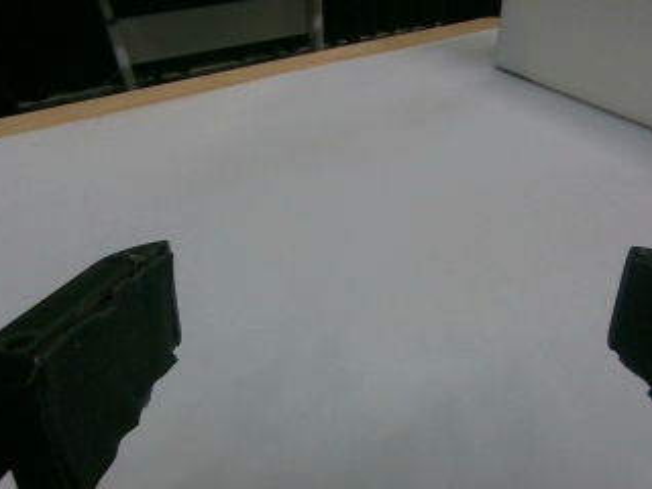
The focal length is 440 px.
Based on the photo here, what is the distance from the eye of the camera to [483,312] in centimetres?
21.3

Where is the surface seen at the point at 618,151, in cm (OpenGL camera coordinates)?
(22.3, 7.1, -32.3)

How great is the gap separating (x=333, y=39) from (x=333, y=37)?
1.0 cm

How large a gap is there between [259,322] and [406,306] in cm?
7.2

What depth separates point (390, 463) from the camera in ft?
0.533

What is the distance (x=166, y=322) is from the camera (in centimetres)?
8.7

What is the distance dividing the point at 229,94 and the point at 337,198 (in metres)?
0.200

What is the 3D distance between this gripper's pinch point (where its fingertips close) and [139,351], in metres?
0.060

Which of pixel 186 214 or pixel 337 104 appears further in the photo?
pixel 337 104

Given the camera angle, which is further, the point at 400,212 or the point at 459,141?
the point at 459,141

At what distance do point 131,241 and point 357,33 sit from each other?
2.508m

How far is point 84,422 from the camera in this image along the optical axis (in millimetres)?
65

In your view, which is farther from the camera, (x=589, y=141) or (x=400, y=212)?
(x=589, y=141)

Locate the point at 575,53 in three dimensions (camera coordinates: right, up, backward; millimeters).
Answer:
(220, 168, -375)

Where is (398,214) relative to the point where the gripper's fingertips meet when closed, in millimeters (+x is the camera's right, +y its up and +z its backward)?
(29, 26, -160)

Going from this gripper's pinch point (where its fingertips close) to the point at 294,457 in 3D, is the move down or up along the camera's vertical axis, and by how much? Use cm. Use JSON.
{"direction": "down", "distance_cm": 7.2}

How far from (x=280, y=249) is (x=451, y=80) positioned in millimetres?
290

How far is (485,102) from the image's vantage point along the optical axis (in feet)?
1.294

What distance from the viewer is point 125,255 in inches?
3.29

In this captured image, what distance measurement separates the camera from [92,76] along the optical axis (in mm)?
1725

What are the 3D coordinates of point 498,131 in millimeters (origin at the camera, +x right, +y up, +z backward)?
(140, 92, -352)

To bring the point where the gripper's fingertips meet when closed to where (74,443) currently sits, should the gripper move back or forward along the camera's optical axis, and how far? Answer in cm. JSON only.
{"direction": "back", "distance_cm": 4.9}

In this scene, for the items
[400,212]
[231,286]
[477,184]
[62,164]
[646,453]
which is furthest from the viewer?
[62,164]

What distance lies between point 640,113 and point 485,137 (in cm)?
13.4

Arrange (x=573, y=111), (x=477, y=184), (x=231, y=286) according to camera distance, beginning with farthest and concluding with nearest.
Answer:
1. (x=573, y=111)
2. (x=477, y=184)
3. (x=231, y=286)

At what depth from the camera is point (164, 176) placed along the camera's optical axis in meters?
0.315

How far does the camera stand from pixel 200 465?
0.165 m
